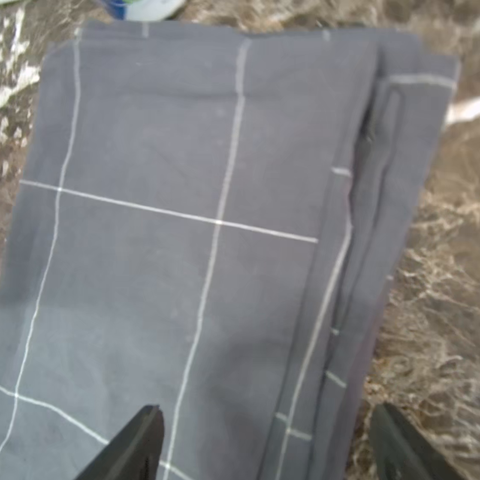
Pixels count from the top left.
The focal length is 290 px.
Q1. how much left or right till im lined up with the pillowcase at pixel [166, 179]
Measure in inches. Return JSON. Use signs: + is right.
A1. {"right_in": -1.7}

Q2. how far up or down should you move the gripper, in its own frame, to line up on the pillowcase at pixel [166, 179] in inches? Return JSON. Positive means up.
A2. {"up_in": 2.4}

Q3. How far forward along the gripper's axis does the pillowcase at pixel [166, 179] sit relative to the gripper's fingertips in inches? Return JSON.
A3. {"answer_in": 2.6}

